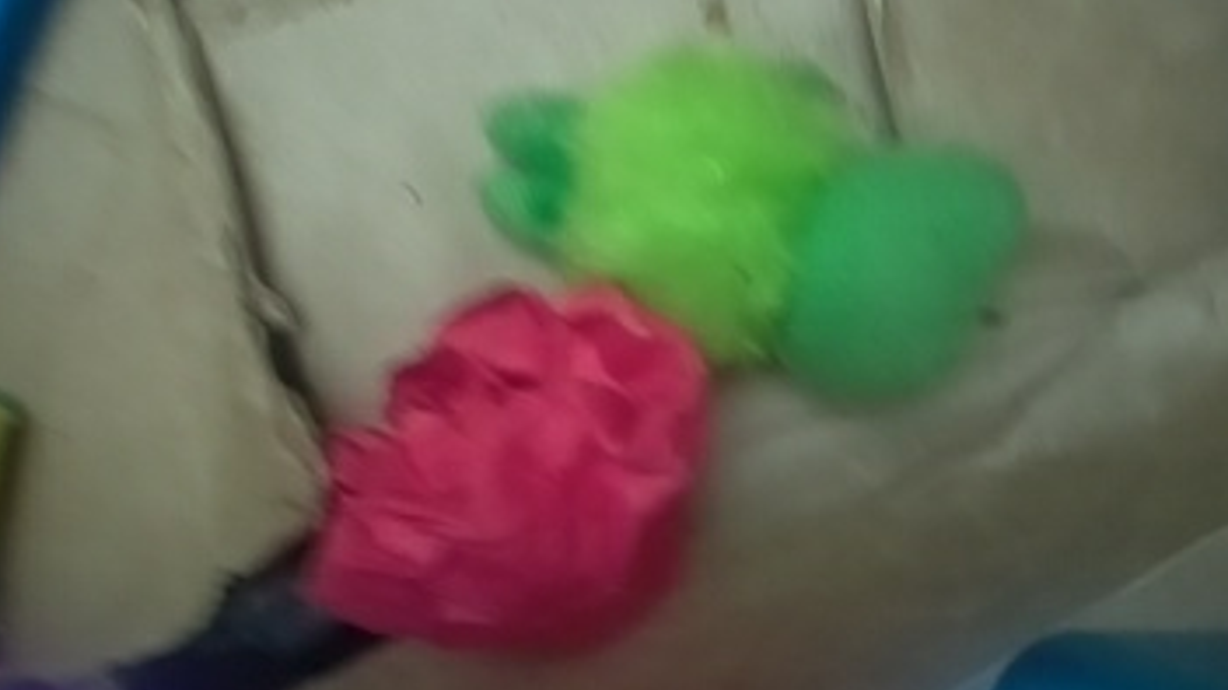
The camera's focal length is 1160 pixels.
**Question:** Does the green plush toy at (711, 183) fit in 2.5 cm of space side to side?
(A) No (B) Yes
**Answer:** A

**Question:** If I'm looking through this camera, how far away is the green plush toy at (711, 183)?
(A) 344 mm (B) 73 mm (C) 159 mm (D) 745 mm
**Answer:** C

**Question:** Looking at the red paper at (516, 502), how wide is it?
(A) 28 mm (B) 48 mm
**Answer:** B

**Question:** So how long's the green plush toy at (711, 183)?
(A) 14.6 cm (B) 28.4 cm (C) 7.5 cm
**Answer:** C

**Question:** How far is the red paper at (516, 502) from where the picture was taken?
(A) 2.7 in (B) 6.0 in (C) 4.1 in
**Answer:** B

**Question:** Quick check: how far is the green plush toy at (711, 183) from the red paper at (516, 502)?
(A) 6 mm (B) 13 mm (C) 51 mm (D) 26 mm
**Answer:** C

